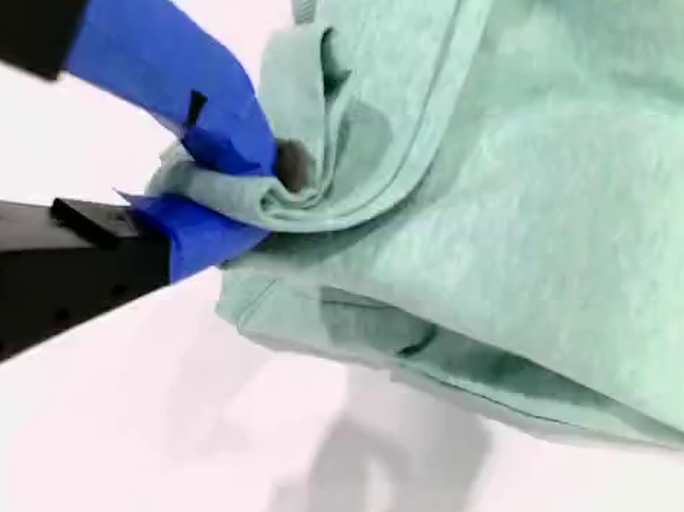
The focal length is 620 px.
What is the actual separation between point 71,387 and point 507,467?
0.17 metres

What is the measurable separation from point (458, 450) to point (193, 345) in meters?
0.10

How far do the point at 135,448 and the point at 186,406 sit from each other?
0.101 ft

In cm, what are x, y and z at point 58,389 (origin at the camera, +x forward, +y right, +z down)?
(24.6, -11.0, 5.7)

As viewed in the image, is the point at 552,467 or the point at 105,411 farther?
the point at 105,411

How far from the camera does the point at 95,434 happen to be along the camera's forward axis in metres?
0.23

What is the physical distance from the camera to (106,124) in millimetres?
244

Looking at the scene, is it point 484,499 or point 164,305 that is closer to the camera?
point 484,499

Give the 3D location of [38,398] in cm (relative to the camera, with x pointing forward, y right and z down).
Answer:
(25.4, -12.1, 6.2)

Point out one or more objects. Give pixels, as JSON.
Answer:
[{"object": "t-shirt", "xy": [562, 195]}]

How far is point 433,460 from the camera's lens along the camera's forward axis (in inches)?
6.24

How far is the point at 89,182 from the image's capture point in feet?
0.82

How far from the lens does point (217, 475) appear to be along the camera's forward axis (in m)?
0.20

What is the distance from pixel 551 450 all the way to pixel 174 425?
0.408 feet

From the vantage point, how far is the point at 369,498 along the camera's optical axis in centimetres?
16.8

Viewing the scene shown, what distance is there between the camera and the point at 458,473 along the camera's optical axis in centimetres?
15.5

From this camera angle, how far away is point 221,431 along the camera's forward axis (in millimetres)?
200
